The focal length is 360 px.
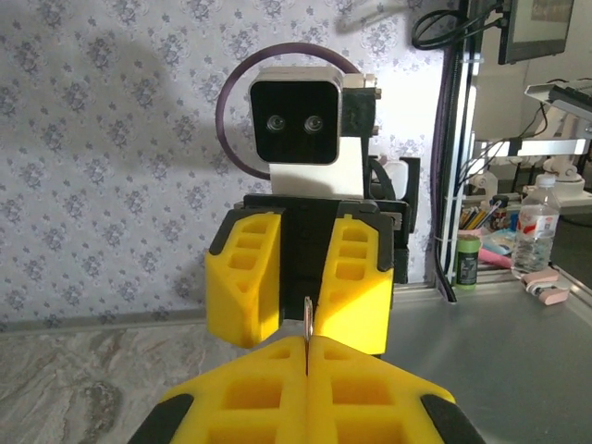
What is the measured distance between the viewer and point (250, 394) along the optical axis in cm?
7.3

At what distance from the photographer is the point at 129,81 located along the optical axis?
2.015ft

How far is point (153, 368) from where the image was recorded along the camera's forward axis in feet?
1.962

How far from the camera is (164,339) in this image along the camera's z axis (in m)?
0.663

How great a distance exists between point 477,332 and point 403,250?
549 millimetres

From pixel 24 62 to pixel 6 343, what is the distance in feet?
1.660

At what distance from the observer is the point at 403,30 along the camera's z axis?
60.9cm

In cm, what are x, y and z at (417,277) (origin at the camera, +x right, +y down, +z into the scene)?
(25.5, 11.9, 78.9)

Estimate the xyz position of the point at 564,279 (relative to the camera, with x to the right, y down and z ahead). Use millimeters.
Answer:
(554, 120, 752)

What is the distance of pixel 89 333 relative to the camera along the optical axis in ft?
2.253

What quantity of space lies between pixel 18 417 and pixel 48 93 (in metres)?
0.510

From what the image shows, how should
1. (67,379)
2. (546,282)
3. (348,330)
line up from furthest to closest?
(546,282)
(67,379)
(348,330)

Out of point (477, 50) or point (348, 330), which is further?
point (477, 50)

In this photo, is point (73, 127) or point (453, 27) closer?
point (453, 27)

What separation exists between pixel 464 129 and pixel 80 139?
2.260ft

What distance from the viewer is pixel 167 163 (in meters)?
0.670

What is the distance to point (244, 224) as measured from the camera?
0.530 feet

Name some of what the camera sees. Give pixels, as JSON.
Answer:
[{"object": "keyring", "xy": [309, 316]}]
